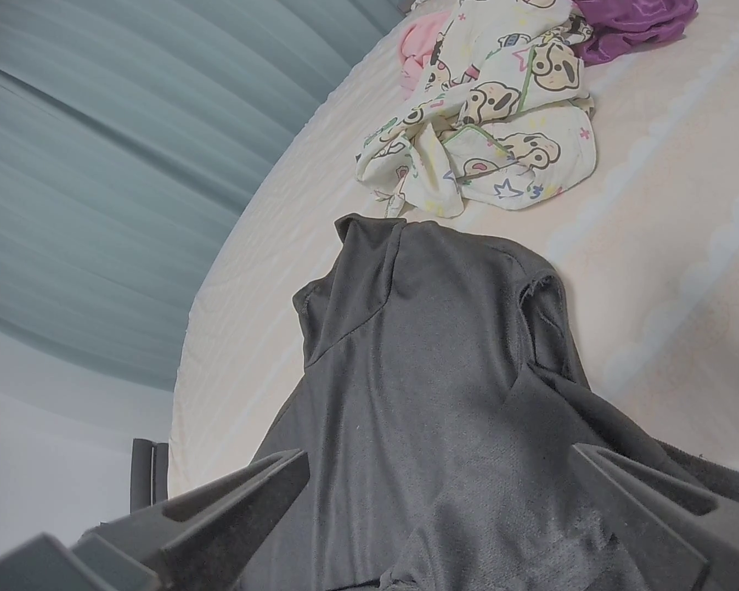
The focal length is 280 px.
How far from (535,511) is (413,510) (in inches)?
3.00

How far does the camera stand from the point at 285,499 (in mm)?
76

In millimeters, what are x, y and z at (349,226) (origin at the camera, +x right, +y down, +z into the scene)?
(-20, -64, 268)

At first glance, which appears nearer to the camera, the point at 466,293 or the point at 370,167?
the point at 466,293

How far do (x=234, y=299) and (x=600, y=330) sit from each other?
722mm

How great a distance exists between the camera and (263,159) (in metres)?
1.326

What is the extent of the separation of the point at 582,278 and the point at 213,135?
1.548m

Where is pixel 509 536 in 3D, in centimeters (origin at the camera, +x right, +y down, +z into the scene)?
(6.1, 11.5, 9.6)

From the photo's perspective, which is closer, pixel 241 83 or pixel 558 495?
pixel 558 495

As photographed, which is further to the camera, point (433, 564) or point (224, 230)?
point (224, 230)

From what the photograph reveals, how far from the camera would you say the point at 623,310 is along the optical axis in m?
0.108

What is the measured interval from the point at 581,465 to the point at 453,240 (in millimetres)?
156

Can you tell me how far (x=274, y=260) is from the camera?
538mm

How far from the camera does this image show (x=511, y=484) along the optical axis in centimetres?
10.7

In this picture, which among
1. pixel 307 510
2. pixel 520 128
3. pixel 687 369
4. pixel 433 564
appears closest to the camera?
pixel 687 369

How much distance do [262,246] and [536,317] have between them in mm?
629

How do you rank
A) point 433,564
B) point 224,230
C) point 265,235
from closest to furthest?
point 433,564 < point 265,235 < point 224,230

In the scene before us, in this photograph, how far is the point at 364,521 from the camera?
168 millimetres

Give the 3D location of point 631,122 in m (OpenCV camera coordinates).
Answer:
(0.177, -0.129, 0.130)

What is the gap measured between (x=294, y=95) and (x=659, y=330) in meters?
1.513

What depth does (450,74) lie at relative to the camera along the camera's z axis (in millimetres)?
245

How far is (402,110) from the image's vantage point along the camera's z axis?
281mm

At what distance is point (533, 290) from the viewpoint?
0.447 feet
